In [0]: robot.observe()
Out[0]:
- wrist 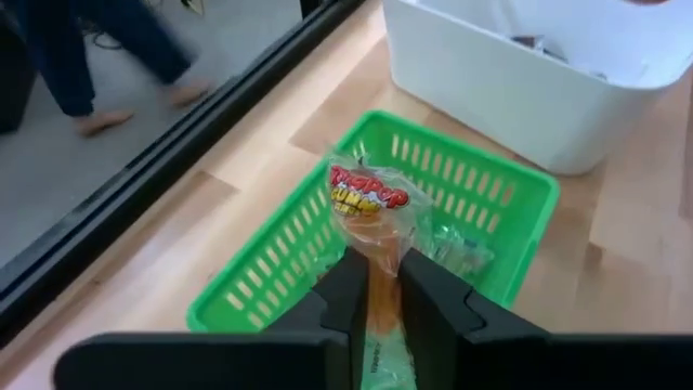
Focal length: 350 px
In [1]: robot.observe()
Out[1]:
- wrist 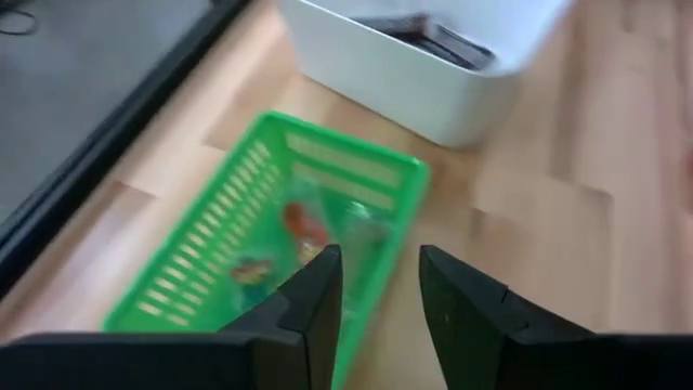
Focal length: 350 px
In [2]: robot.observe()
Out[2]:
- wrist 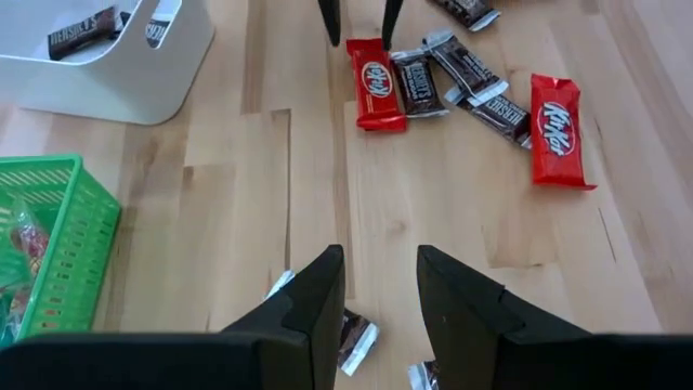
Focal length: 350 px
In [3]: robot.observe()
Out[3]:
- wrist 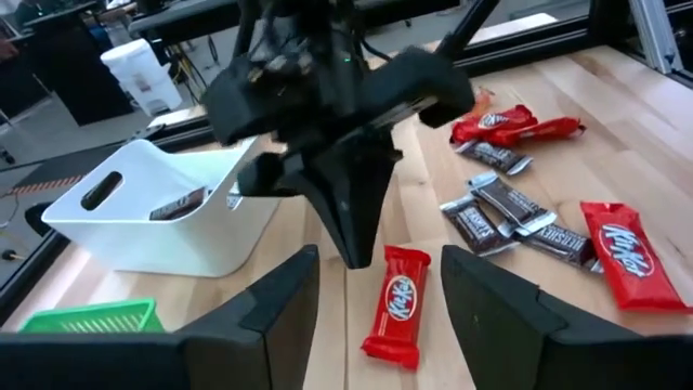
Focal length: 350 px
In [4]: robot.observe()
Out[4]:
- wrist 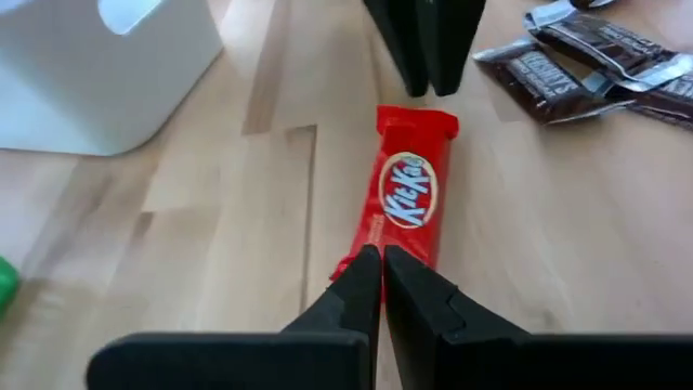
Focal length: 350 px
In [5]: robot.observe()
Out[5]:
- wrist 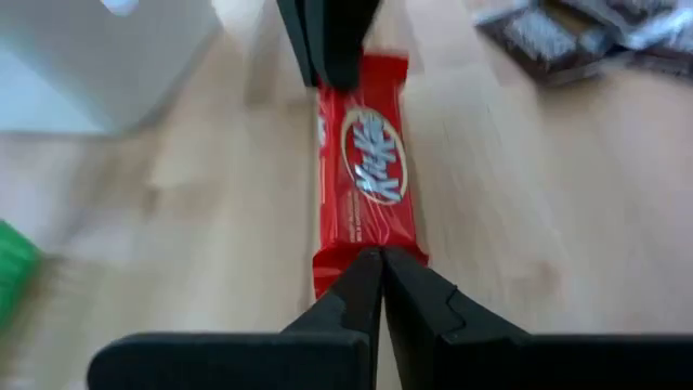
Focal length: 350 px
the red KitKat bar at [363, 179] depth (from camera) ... 113mm
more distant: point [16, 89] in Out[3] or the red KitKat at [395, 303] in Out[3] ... point [16, 89] in Out[3]
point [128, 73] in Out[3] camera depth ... 3222mm
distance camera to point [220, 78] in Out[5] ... 213mm
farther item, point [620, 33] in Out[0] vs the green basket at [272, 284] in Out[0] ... point [620, 33] in Out[0]
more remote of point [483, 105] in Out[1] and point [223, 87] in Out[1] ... point [223, 87] in Out[1]
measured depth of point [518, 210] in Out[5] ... 124mm
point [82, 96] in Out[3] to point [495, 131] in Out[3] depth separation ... 3265mm
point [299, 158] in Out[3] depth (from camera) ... 232mm
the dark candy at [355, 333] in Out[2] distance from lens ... 212mm
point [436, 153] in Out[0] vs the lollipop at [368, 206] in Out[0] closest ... the lollipop at [368, 206] in Out[0]
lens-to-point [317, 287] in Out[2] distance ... 76mm
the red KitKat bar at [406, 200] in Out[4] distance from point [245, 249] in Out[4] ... 69mm
